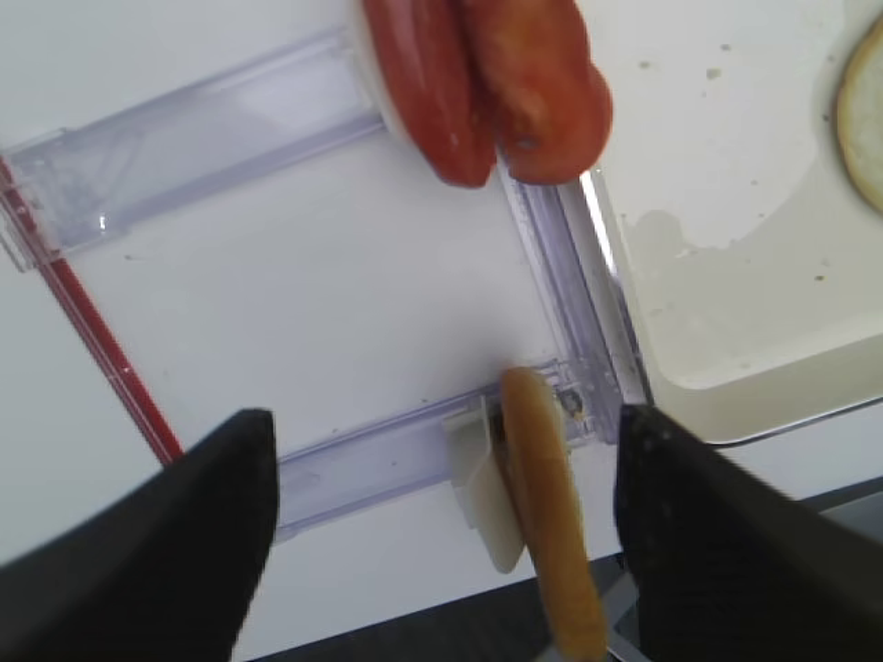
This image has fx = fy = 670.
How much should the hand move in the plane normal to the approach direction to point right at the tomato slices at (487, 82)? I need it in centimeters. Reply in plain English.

The in-plane displacement from the gripper axis to the tomato slices at (487, 82) amounts to 1.2 centimeters right and 5.8 centimeters up.

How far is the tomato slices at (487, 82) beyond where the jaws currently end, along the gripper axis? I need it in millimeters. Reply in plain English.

Counting only the direction the gripper points, the tomato slices at (487, 82) is ahead of the jaw tips by 91 millimeters.

